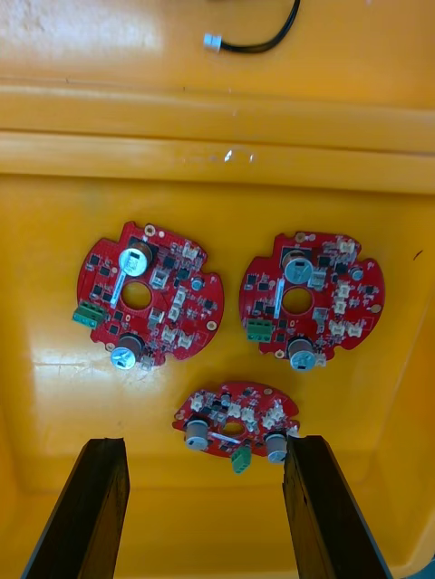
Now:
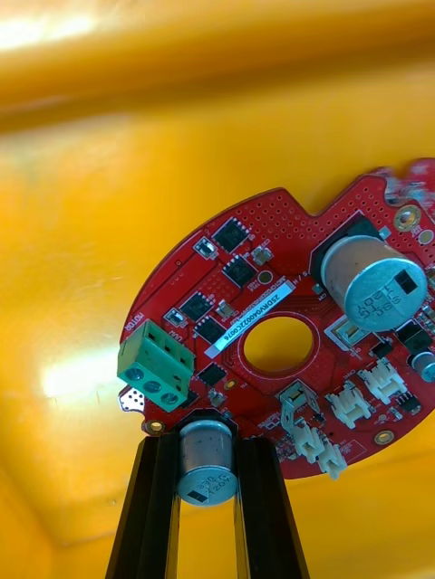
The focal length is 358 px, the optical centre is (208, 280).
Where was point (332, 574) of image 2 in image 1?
[237, 560]
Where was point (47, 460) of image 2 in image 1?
[37, 414]
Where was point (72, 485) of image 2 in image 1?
[50, 440]
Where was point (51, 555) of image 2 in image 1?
[16, 495]
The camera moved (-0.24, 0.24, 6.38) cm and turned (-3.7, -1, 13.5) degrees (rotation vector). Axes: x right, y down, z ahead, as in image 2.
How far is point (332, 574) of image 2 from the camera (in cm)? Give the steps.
Same point in image 1: (237, 560)
Lens distortion: too large to triangulate
Estimated depth ≈ 22.0 cm
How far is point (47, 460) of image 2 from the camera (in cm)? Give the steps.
Same point in image 1: (37, 414)
Lens distortion: small
Without the rotation = (37, 414) rotated by (3.7, 1, -13.5) degrees = (81, 422)
Disparity in y = 422 − 460 = -38 px
Pixels from centre = 422 − 280 = 142 px
Depth = (focal length × move down − pixels from centre × move ahead) / disparity = (358 × 0.24 − 142 × 6.38) / (-38) = (85.92 − 905.96) / (-38) = -820.04 / (-38) = 21.6 cm
